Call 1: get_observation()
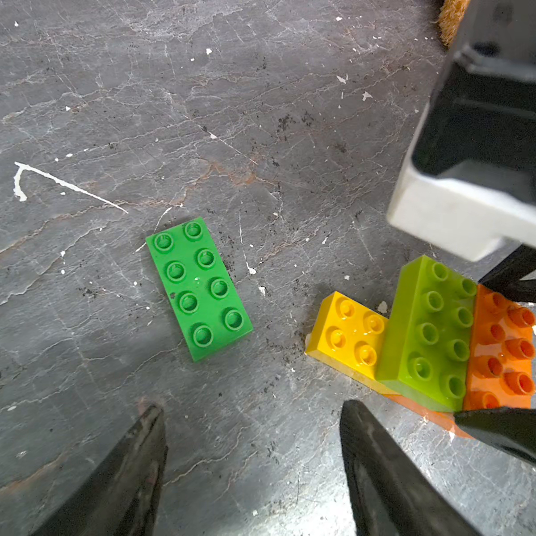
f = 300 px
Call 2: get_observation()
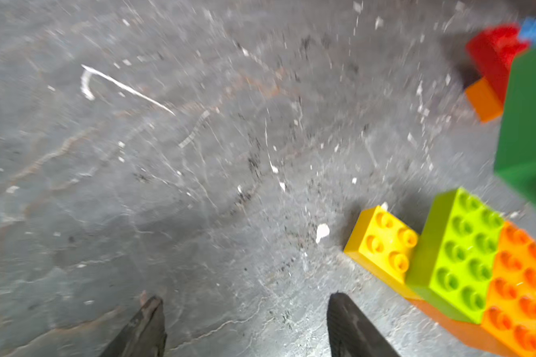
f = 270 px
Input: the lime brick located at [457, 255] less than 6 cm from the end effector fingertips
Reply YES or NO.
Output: NO
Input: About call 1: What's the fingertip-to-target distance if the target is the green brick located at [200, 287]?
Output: 7.1 cm
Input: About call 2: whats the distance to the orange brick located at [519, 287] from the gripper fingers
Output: 17.1 cm
